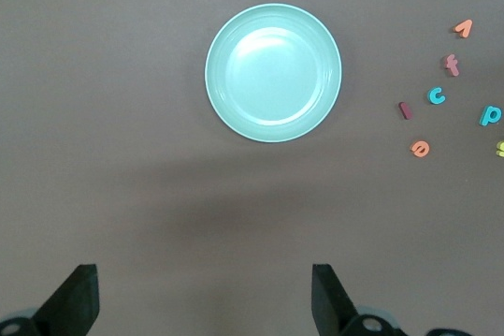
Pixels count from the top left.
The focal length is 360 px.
[request] Would the blue plate at (273,65) go between two walls 300 millimeters apart?
[reply] yes
[request] From where this photo was taken, how far away is the blue plate at (273,65)?
[reply] approximately 537 millimeters
